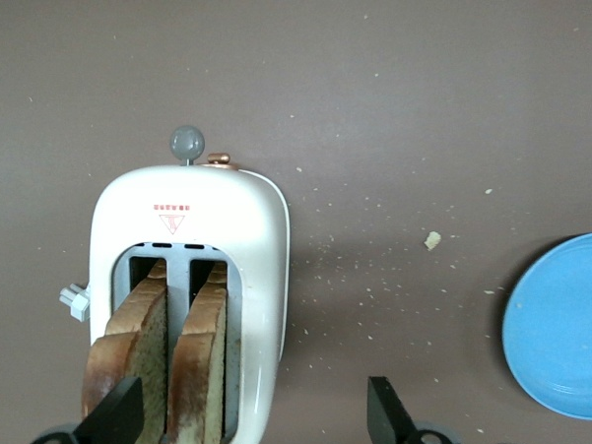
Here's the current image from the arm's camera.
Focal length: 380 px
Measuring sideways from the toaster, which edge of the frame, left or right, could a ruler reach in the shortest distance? Left
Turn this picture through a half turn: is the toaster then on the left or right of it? Right
